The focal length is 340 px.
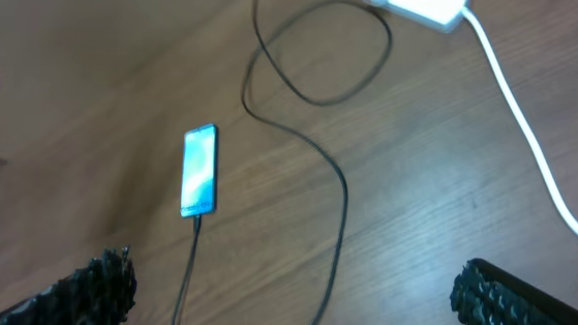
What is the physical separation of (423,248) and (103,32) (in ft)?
2.406

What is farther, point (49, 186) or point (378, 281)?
point (49, 186)

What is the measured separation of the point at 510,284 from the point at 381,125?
0.397 metres

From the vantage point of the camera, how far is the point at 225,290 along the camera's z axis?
1.663ft

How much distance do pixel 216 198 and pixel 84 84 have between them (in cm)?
51.0

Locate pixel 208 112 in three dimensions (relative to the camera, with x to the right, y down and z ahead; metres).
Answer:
(-0.152, -0.095, 0.637)

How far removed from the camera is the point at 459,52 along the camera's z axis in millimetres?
429

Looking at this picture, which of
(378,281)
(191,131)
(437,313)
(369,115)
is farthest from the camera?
(191,131)

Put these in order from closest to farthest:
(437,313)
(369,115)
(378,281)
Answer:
(437,313) < (378,281) < (369,115)

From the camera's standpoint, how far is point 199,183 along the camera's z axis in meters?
0.584

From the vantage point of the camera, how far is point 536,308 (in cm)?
6.7

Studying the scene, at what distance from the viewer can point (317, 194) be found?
0.475 m

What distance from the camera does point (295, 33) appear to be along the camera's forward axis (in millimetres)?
586

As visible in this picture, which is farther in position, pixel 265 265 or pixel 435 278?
pixel 265 265

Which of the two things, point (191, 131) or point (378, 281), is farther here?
point (191, 131)

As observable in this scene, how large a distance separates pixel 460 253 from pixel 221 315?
340 mm

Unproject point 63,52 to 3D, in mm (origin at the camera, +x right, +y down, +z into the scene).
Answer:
(-485, -237, 727)

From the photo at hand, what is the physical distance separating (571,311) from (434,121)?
389 millimetres

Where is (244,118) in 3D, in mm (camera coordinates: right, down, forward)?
(-77, -77, 587)

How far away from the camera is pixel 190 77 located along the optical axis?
697 millimetres

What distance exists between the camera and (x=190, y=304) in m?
0.531

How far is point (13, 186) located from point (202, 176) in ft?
2.296

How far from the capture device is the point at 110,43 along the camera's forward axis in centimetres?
73.3
